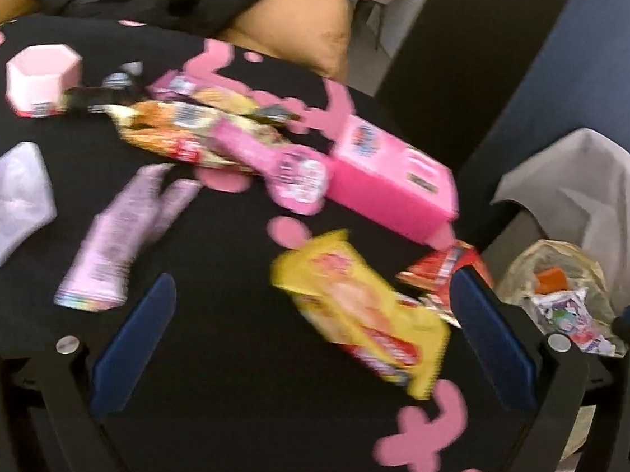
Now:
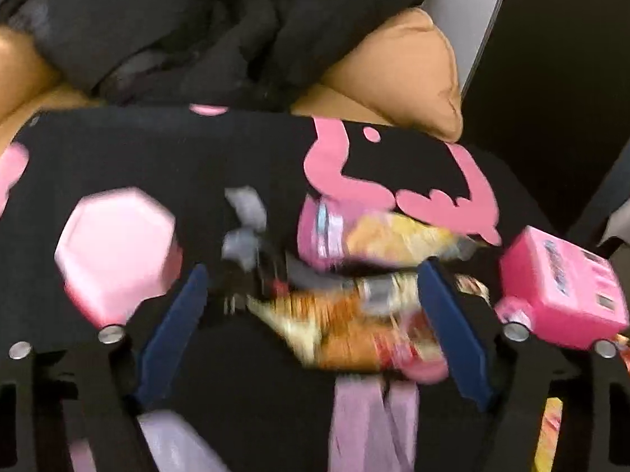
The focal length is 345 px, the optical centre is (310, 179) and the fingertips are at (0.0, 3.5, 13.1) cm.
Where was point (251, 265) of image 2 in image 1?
[117, 88]
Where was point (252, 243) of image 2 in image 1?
[123, 80]
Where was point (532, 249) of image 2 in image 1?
[343, 125]
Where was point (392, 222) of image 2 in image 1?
[235, 98]
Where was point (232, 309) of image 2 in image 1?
[97, 110]
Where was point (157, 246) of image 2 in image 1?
[65, 64]
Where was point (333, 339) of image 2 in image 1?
[145, 128]
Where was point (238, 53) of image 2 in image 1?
out of view
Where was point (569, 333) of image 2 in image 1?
[377, 202]
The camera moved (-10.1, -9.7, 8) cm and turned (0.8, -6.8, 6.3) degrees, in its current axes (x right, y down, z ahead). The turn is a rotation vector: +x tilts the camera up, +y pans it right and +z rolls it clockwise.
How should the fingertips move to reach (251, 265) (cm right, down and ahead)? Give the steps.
In image 1: (117, 88)
Lens distortion: too large to triangulate
Depth by eye: about 17.5 cm
Right of the camera: about -3.1 cm
Down from the camera: about 4.5 cm
Offset = (right, down, depth) - fingertips = (-3.1, 4.5, 17.5) - (0.0, 3.5, 13.1) = (-3.1, 1.0, 4.4) cm
Between the fingers? no
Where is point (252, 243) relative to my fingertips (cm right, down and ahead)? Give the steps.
In image 1: (123, 80)
Lens distortion: too large to triangulate
Depth by eye: about 18.5 cm
Right of the camera = (x - centre x) * depth / focal length = (252 - 310) * 18.5 / 345 = -3.1 cm
Down from the camera = (y - centre y) * depth / focal length = (243 - 179) * 18.5 / 345 = 3.4 cm
Offset = (right, down, depth) - fingertips = (-3.1, 3.4, 18.5) - (0.0, 3.5, 13.1) = (-3.1, -0.1, 5.4) cm
Between the fingers? no
